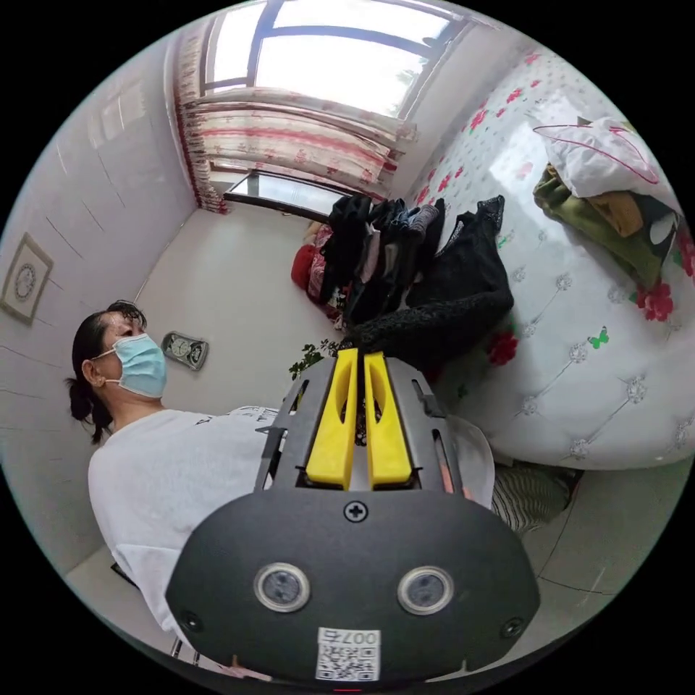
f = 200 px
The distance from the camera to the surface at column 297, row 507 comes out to four centimetres.
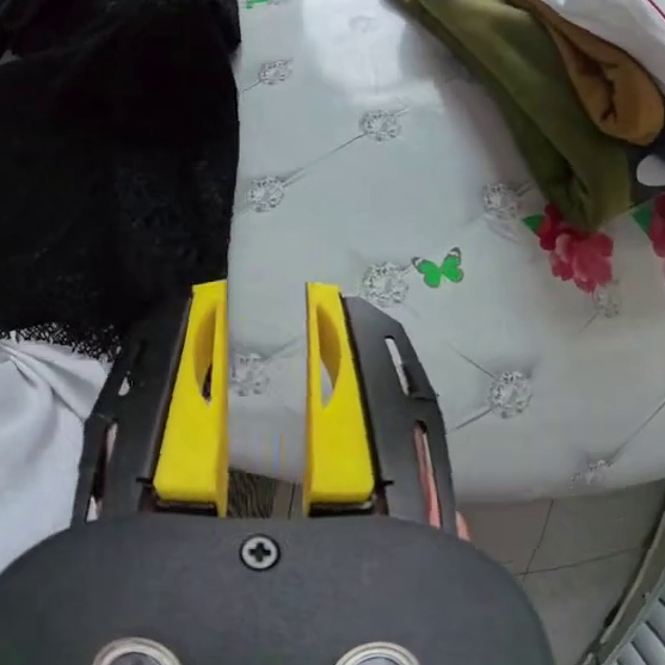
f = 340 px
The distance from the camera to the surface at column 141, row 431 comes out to seven centimetres.
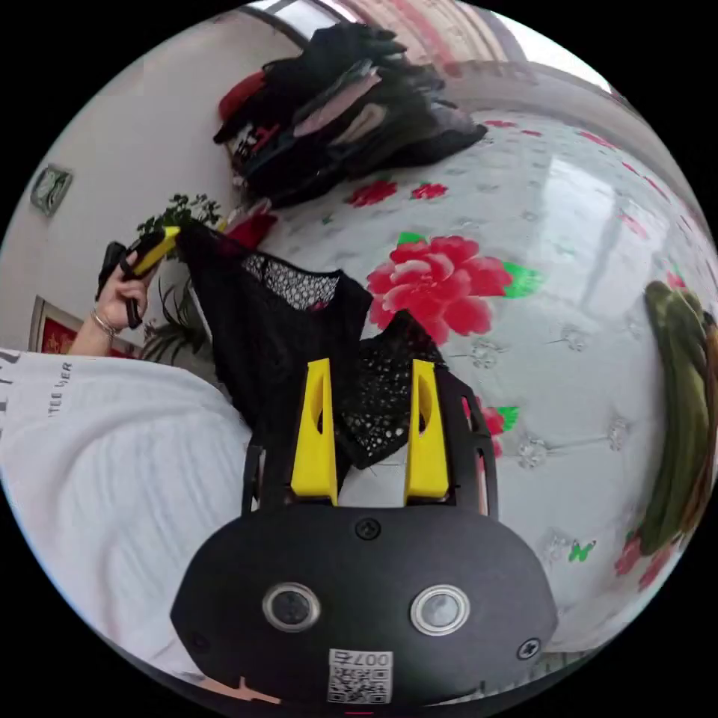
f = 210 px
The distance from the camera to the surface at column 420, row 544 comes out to four centimetres.
